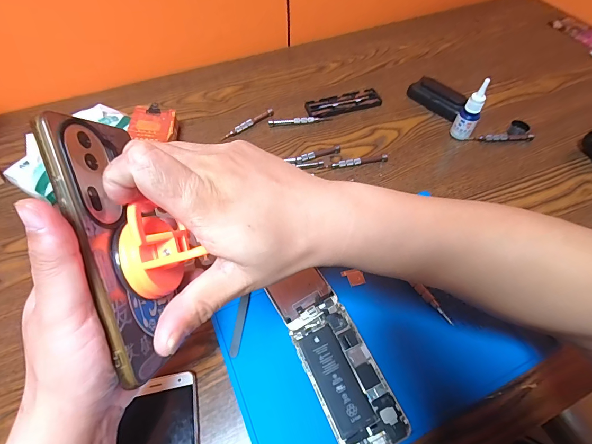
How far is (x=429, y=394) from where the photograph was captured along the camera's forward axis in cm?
31.1

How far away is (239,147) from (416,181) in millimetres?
336

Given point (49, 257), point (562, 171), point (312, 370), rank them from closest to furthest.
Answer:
point (49, 257), point (312, 370), point (562, 171)

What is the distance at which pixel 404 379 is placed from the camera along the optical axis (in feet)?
1.037

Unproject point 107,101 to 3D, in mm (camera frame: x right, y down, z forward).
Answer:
(-338, -215, 582)

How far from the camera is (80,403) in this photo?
0.573 ft

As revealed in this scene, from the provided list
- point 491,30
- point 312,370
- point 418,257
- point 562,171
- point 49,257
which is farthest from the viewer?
point 491,30

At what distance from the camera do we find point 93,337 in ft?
0.564

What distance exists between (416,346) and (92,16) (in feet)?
2.472

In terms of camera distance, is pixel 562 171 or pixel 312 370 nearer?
pixel 312 370

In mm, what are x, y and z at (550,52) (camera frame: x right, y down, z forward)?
(543, -362, 693)

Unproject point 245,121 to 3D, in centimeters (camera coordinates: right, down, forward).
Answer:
(-8.1, -16.3, 52.8)

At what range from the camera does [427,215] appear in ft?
0.709

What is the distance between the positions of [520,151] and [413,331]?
0.354 m

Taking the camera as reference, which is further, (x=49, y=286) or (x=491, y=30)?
(x=491, y=30)

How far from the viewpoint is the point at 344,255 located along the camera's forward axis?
0.211 metres

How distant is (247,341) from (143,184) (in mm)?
225

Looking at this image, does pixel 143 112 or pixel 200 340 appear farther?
pixel 143 112

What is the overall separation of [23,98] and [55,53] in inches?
3.82

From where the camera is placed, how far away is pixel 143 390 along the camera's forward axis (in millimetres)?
302

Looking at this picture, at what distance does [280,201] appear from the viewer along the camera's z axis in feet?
0.641

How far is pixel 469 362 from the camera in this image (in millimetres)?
328

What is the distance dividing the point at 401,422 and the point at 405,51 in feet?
2.143
